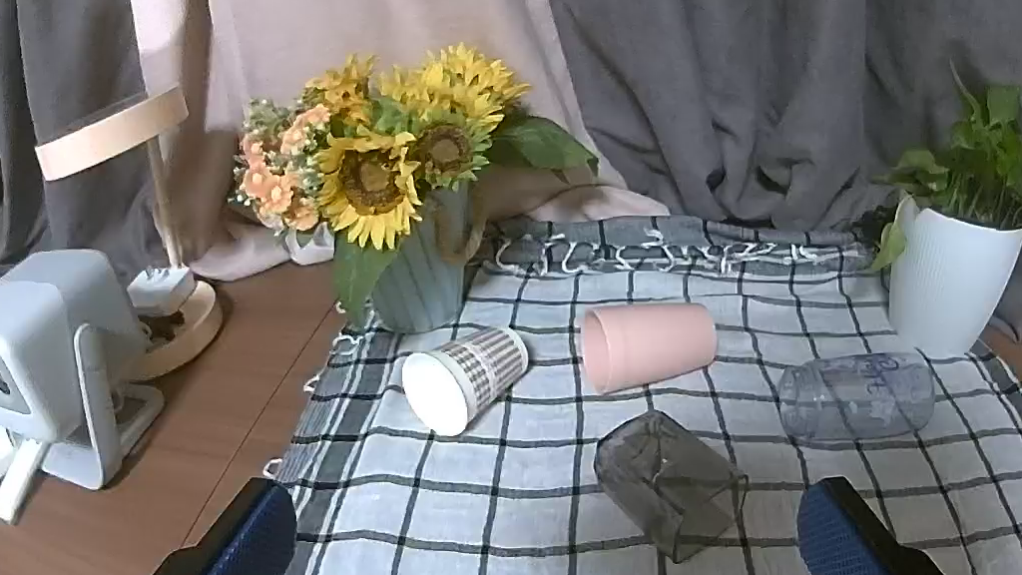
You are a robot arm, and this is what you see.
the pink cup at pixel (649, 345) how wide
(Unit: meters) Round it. Approx. 0.07 m
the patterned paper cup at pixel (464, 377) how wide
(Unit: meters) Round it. Approx. 0.06 m
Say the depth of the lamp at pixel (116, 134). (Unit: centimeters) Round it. Approx. 46 cm
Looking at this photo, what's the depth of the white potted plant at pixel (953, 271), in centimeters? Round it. Approx. 48 cm
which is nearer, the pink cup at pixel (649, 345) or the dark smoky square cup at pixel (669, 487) The dark smoky square cup
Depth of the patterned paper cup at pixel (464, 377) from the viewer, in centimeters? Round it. Approx. 48 cm
